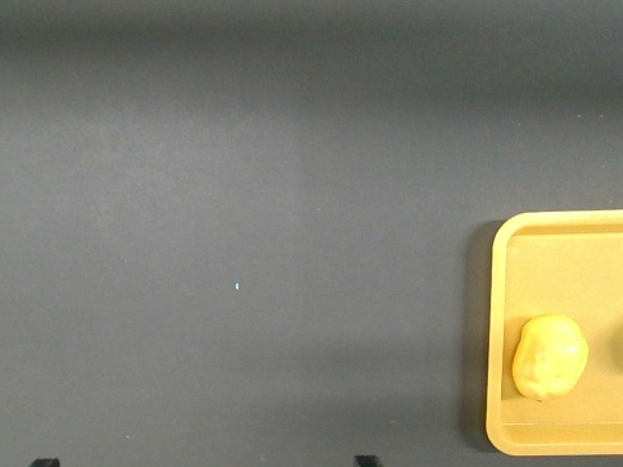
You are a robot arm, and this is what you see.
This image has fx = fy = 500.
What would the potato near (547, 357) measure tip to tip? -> 9.1 centimeters
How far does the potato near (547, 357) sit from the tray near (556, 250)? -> 12.0 centimeters
